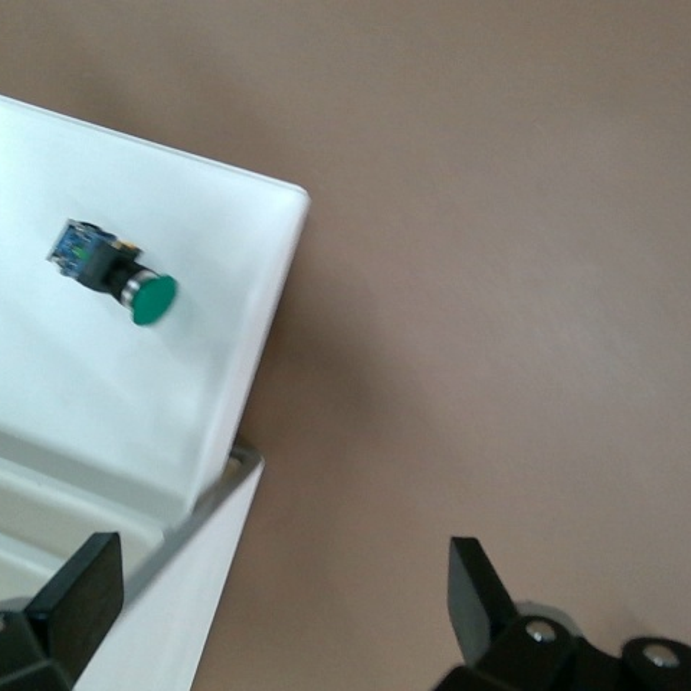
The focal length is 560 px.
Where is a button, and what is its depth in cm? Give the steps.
Location: (115, 268)
Endpoints: (61, 235), (170, 307)
Apparent size = sqrt((170 - 61)**2 + (307 - 235)**2) = 131 px
True size ~ 8.5 cm
Depth = focal length * true size / apparent size = 560 * 8.5 / 131 = 36.3 cm
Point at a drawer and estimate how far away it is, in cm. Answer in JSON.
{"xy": [38, 390], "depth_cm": 40.2}
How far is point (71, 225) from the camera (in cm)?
36.2
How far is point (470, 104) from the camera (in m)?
0.402
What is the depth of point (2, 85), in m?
0.461
